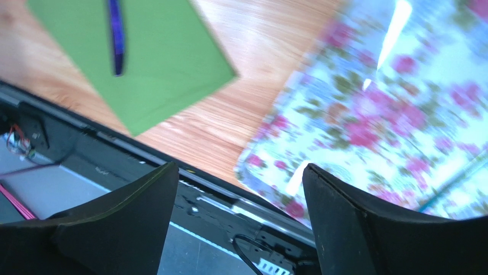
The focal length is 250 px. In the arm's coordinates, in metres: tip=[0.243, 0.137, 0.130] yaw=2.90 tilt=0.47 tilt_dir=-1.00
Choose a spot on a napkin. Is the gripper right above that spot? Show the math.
Napkin: pixel (148, 63)
Where the gripper would land: (281, 94)
Offset right in the image ≈ -0.155 m
Offset up in the image ≈ 0.018 m
Image right, in the arm's axes = (cos(yaw), sin(yaw)) = (cos(2.90), sin(2.90)) = (-0.971, 0.239)
Image up, in the arm's axes = (-sin(yaw), cos(yaw)) = (-0.239, -0.971)
Move = offset right × image right + offset up × image up = -0.155 × (-0.971, 0.239) + 0.018 × (-0.239, -0.971) = (0.146, -0.055) m
Goal = tip + move = (0.243, 0.137) + (0.146, -0.055) = (0.389, 0.082) m
Length of the move = √(0.146² + (-0.055)²) = 0.156 m
Lined up (within 0.02 m)? 0.156 ≥ 0.02, so no
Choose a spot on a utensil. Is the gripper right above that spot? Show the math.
Utensil: pixel (116, 34)
Where the gripper would land: (281, 94)
Offset right in the image ≈ -0.191 m
Offset up in the image ≈ 0.047 m
Image right, in the arm's axes = (cos(yaw), sin(yaw)) = (cos(2.90), sin(2.90)) = (-0.971, 0.239)
Image up, in the arm's axes = (-sin(yaw), cos(yaw)) = (-0.239, -0.971)
Move = offset right × image right + offset up × image up = -0.191 × (-0.971, 0.239) + 0.047 × (-0.239, -0.971) = (0.174, -0.091) m
Goal = tip + move = (0.243, 0.137) + (0.174, -0.091) = (0.417, 0.046) m
Length of the move = √(0.174² + (-0.091)²) = 0.196 m
Lined up (within 0.02 m)? 0.196 ≥ 0.02, so no
